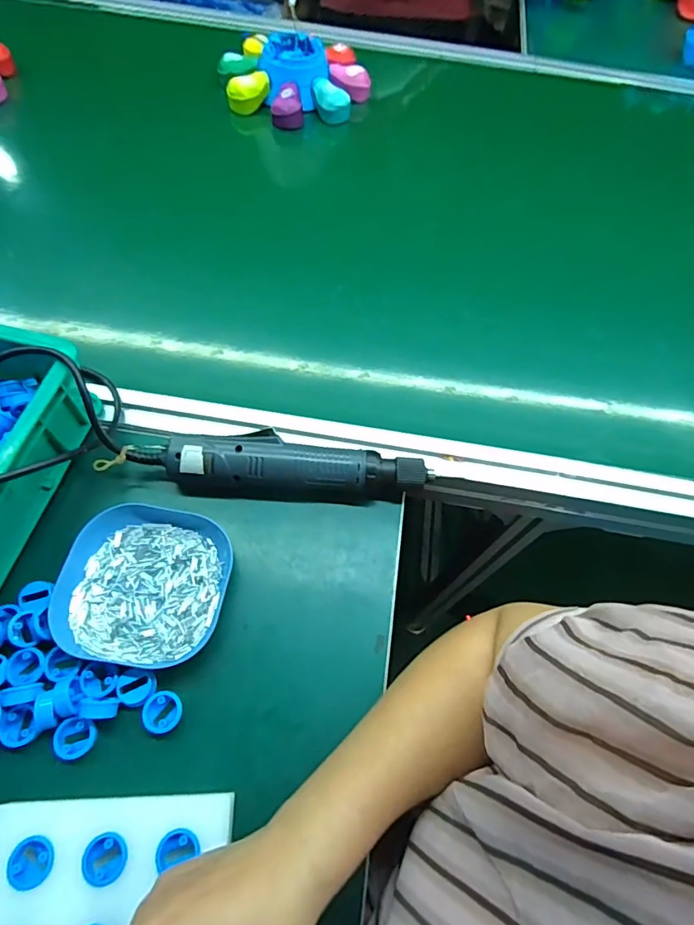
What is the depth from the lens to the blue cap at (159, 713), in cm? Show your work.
Edges: (161, 690), (161, 736)
Real size parallel to the image plane ≈ 3.4 cm
Size in pixels = 736 − 690 = 46 px
Focal length ≈ 500 px
Depth = focal length × real size ÷ size in pixels = 500 × 3.4 ÷ 46 = 37.0 cm
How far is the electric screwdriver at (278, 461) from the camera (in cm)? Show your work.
Edges: (127, 457), (427, 470)
Real size parallel to the image plane ≈ 26.8 cm
Size in pixels = √((427 − 127)² + (470 − 457)²) = 300 px
Depth = focal length × real size ÷ size in pixels = 500 × 26.8 ÷ 300 = 44.7 cm
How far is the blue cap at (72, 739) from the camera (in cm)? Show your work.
Edges: (73, 717), (73, 762)
Real size parallel to the image plane ≈ 3.1 cm
Size in pixels = 762 − 717 = 45 px
Depth = focal length × real size ÷ size in pixels = 500 × 3.1 ÷ 45 = 34.4 cm
